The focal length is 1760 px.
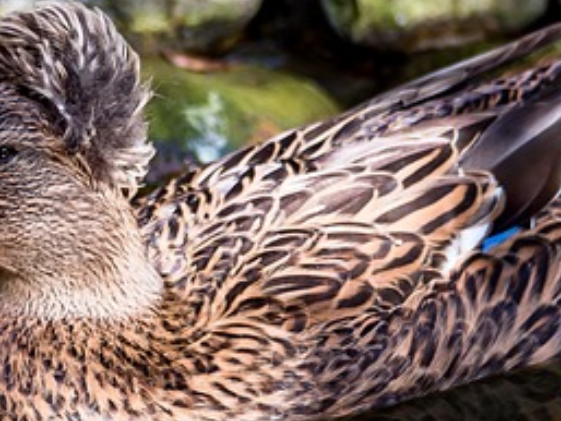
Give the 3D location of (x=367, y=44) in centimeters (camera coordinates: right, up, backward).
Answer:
(47, 89, -958)

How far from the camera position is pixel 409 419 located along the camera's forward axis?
6050mm

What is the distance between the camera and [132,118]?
572 centimetres

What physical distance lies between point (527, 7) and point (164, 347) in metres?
4.40

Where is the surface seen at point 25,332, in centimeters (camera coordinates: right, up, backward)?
(-87, -42, -595)

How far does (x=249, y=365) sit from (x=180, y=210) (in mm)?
655

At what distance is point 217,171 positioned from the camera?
6.28 metres

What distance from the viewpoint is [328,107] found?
350 inches

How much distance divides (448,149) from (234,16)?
11.4 feet

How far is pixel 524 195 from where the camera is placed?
625cm

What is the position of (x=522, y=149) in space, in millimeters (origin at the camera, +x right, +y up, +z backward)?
(849, 213, -6272)

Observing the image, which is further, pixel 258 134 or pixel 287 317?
pixel 258 134

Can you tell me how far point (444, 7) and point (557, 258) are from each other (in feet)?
10.9

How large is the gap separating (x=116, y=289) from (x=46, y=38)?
91 centimetres

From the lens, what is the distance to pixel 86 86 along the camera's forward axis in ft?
18.3

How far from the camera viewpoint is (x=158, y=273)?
6.01 metres

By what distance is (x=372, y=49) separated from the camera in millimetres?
9601

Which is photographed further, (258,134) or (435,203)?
(258,134)

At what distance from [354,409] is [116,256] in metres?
0.97

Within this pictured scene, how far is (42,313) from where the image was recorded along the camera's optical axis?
236 inches
